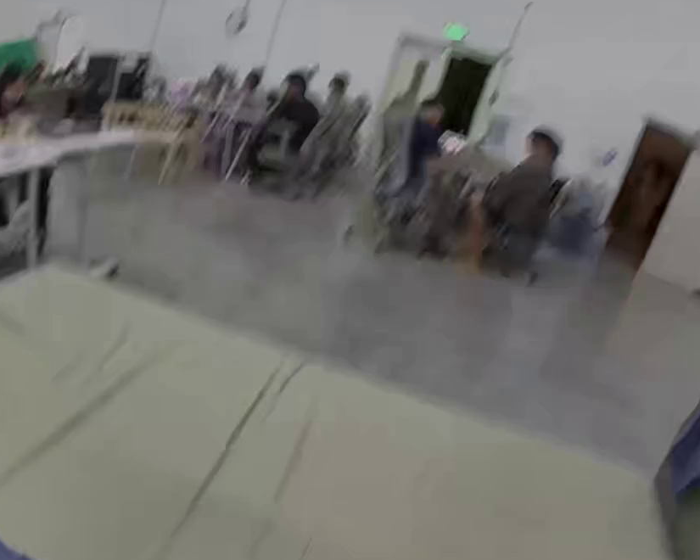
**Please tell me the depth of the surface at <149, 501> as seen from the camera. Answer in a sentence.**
Along the camera's viewing axis, the surface at <149, 501> is 73.0 centimetres out.

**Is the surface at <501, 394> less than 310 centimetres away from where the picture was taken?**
Yes

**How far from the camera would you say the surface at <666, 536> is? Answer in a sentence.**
The surface at <666, 536> sits 75.9 centimetres from the camera.

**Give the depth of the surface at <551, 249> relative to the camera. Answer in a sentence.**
From the viewpoint of this photo, the surface at <551, 249> is 557.6 centimetres away.

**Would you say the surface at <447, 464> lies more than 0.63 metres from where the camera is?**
Yes

